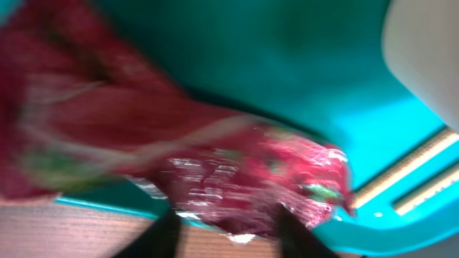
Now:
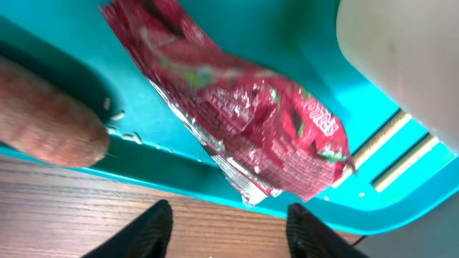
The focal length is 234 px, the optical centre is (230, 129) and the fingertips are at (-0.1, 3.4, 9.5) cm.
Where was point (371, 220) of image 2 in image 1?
[383, 241]
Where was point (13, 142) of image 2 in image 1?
out of view
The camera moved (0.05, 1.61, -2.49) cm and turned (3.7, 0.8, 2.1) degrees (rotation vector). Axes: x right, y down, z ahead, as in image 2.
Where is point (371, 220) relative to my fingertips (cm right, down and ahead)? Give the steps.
In image 1: (383, 241)
Lens distortion: small
Without the rotation = (383, 241) rotated by (-3.7, -0.8, -2.1) degrees = (388, 253)
Disparity in y = 253 - 220 = 33 px
Pixels from centre = 253 - 129 = 124 px
Depth = (focal length × move down - pixels from centre × move ahead) / disparity = (234 × 1.61 - 124 × (-2.49)) / 33 = (376.74 - (-308.76)) / 33 = 685.5 / 33 = 20.8 cm
Right of the camera ≈ 12.7 cm
Down from the camera ≈ 8.2 cm
From the fingertips = (right, down, depth) - fingertips = (12.7, 8.2, 20.8) - (-0.1, 3.4, 9.5) = (12.8, 4.8, 11.3) cm
Between the fingers? no
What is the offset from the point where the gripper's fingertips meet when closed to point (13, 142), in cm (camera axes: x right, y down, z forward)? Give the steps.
In image 1: out of view, so can't triangulate
Depth ≈ 8.3 cm
Right of the camera = (x - centre x) × depth / focal length = (13 - 230) × 8.3 / 234 = -7.7 cm
Down from the camera = (y - centre y) × depth / focal length = (142 - 129) × 8.3 / 234 = 0.5 cm
From the fingertips = (right, down, depth) - fingertips = (-7.7, 0.5, 8.3) - (-0.1, 3.4, 9.5) = (-7.6, -2.9, -1.2) cm
Between the fingers? no
